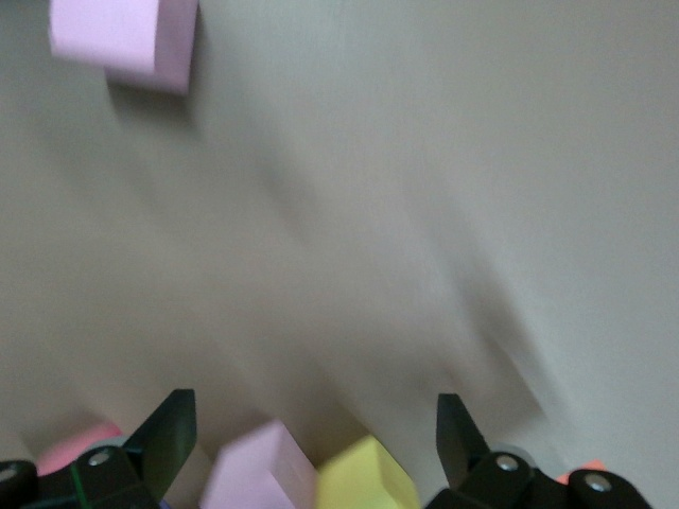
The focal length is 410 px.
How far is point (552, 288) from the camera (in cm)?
33.2
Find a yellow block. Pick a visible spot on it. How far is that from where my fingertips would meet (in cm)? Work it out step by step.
Where the fingertips would meet: pixel (317, 414), depth ≈ 16.4 cm
Yellow block: pixel (362, 477), depth ≈ 31.4 cm
Forward = object depth - fingertip depth = 31.4 - 16.4 = 15.0 cm
Right of the fingertips ≈ 2.5 cm
Down from the fingertips ≈ 10.6 cm
Distance = √(forward² + right² + down²) = √(15.0² + 2.5² + 10.6²) = 18.5 cm
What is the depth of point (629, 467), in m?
0.366
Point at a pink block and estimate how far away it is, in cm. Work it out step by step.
Pixel: (140, 39)
Opposite edges: (51, 47), (192, 47)
Size in the image = 192 - 51 = 141 px
Real size ≈ 8.4 cm
Distance from the camera = focal length · real size / size in the image = 410 · 8.4 / 141 = 24.4 cm
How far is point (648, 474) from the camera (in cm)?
36.8
